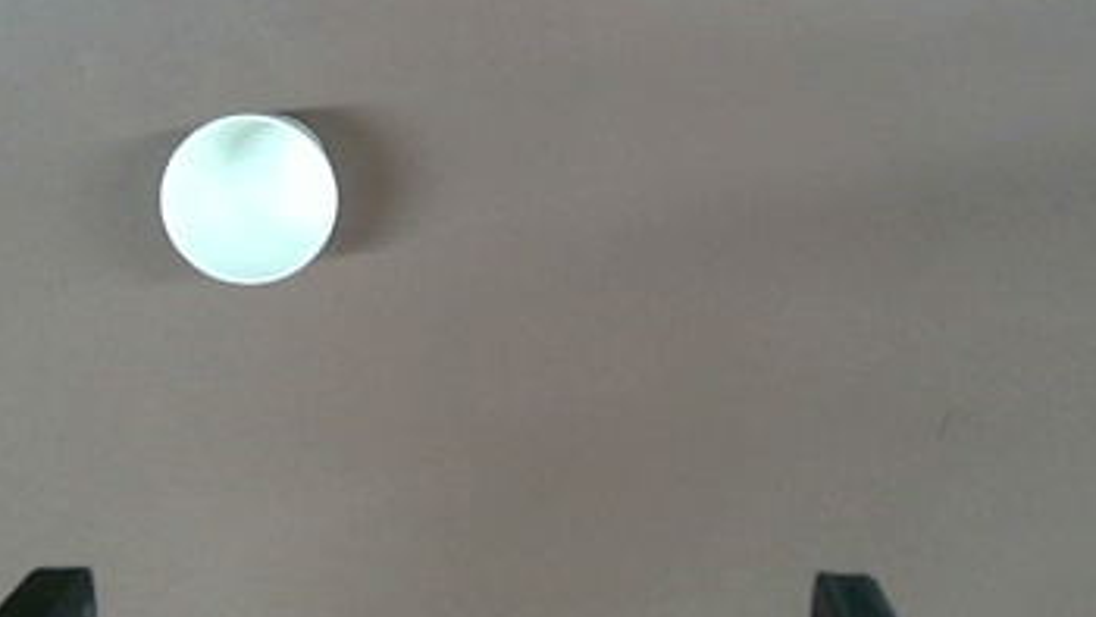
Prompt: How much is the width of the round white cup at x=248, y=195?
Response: ~79mm

